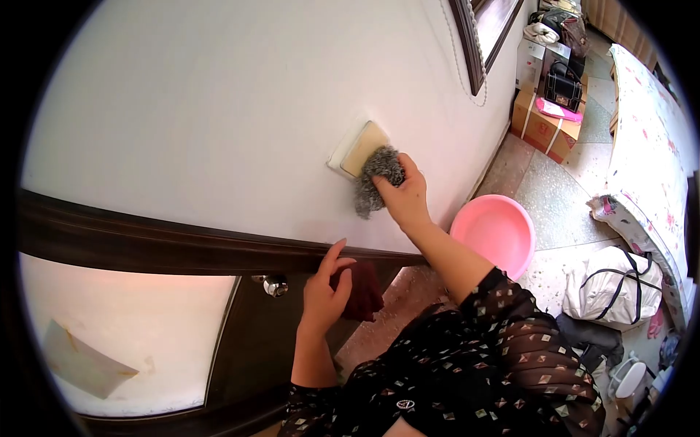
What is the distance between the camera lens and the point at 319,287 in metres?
0.31

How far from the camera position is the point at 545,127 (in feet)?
2.43

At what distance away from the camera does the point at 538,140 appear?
2.858 feet

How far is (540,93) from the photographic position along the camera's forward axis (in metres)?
0.69

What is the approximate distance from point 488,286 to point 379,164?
21.1 cm

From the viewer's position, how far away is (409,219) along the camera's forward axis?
11.32 inches

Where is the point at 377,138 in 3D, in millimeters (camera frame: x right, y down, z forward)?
(21, -121, 291)

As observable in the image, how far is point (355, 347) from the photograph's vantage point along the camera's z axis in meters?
1.36

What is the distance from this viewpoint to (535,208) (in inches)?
37.26

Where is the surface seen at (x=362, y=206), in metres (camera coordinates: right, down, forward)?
(0.001, -0.030, 0.316)

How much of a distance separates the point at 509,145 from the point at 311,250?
4.253 feet

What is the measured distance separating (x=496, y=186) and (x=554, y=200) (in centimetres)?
37.5

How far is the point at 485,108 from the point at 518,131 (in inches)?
25.98

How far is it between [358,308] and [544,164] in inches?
51.66

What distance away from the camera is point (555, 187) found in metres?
0.90

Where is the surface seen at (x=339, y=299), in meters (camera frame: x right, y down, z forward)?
(-0.032, 0.102, 0.306)

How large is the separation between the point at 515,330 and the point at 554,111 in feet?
3.61

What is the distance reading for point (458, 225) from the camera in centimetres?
79.6
